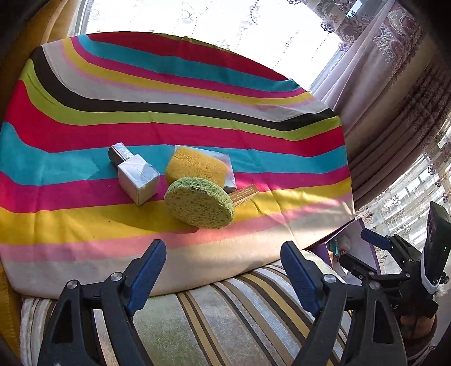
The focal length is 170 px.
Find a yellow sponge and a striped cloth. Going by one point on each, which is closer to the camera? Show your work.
Yellow sponge: pixel (187, 162), depth ~ 18.6 cm
Striped cloth: pixel (152, 93), depth ~ 35.0 cm
Comparison: 18.6 < 35.0
Answer: yellow sponge
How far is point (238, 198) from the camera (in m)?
0.231
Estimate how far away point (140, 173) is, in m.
0.182
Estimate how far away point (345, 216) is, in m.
0.404
